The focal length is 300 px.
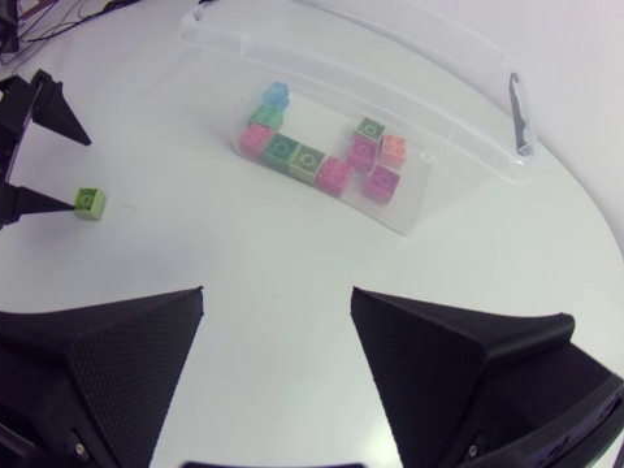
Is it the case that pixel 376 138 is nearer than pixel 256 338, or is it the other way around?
pixel 376 138

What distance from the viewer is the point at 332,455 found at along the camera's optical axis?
0.718 feet

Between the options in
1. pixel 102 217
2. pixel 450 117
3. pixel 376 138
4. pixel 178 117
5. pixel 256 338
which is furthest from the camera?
pixel 178 117

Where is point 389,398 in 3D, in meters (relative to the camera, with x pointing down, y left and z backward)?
(0.052, -0.026, -0.082)

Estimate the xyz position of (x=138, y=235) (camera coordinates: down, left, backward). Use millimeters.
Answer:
(4, 183, -275)

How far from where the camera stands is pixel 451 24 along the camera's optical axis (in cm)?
22.3

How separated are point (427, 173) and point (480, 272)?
0.181 m

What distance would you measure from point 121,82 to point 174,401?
470 millimetres

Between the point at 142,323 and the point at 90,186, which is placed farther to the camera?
the point at 90,186

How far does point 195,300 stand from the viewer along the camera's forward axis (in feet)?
0.333

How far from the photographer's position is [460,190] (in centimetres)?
19.9

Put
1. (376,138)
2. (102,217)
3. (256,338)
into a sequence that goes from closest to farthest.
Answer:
(376,138)
(256,338)
(102,217)

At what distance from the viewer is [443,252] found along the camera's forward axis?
316mm

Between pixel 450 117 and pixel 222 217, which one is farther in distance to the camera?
pixel 222 217

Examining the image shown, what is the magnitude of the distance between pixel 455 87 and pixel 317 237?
233 millimetres

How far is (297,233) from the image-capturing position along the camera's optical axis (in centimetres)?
30.3

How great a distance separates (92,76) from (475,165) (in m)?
0.589

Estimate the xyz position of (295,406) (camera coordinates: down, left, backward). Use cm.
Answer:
(15.6, 1.1, -23.5)

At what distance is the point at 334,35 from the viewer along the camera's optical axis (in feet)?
1.516

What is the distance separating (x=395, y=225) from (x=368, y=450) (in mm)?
234

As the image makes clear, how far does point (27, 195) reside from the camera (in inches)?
6.40

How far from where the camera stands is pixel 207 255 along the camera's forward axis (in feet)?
0.915

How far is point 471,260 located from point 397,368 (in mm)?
291
